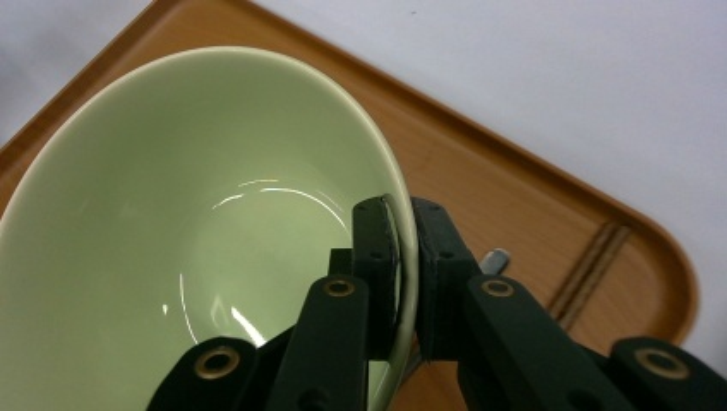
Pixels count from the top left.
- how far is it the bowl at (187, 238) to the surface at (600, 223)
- 189 mm
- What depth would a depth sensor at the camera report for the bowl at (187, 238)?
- Its depth is about 169 mm.
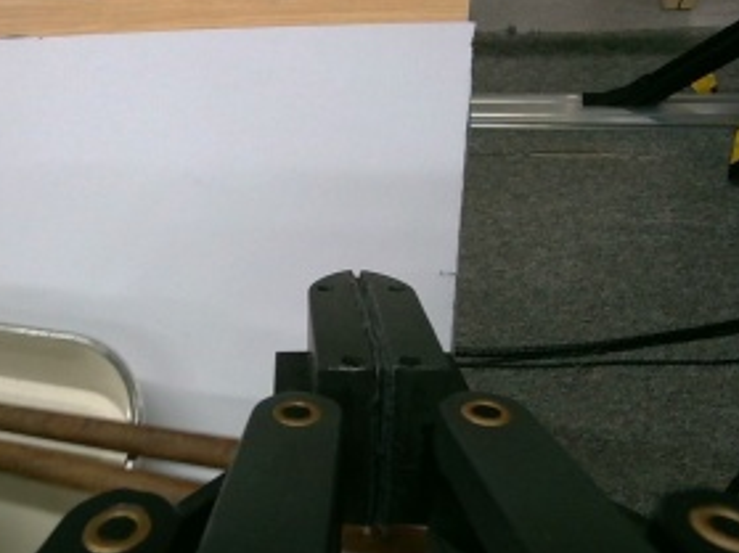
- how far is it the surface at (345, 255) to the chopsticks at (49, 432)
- 90 mm
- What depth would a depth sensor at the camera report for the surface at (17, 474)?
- Its depth is about 127 mm.
